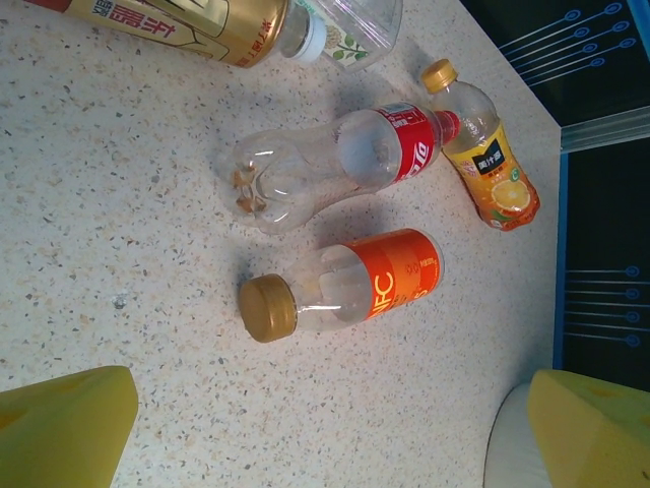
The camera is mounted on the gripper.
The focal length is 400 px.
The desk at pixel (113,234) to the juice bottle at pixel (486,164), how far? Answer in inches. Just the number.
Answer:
13.7
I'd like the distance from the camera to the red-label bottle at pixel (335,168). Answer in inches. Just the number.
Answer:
10.0
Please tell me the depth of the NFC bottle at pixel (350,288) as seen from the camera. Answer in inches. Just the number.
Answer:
10.1
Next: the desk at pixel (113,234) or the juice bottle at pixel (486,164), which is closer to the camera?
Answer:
desk
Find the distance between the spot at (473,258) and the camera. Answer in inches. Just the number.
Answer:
18.5
